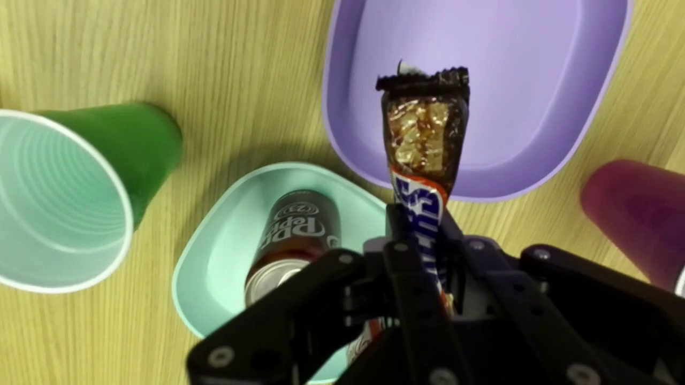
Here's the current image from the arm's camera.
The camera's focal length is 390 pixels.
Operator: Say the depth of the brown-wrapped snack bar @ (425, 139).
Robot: The camera is separated from the brown-wrapped snack bar @ (425, 139) by 14.2 cm.
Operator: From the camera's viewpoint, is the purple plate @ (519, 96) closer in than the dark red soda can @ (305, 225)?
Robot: No.
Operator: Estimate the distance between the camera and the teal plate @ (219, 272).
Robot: The teal plate @ (219, 272) appears at a camera distance of 33.4 cm.
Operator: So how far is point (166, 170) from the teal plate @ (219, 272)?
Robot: In the real scene, point (166, 170) and the teal plate @ (219, 272) are separated by 11.4 cm, point to point.
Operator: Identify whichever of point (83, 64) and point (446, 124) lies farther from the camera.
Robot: Between point (83, 64) and point (446, 124), the one lying at greater depth is point (83, 64).
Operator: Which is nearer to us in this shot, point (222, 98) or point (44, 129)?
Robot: Of point (222, 98) and point (44, 129), the camera is closer to point (44, 129).
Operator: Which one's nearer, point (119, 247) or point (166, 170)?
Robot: Between point (119, 247) and point (166, 170), the one that comes first in depth is point (119, 247).
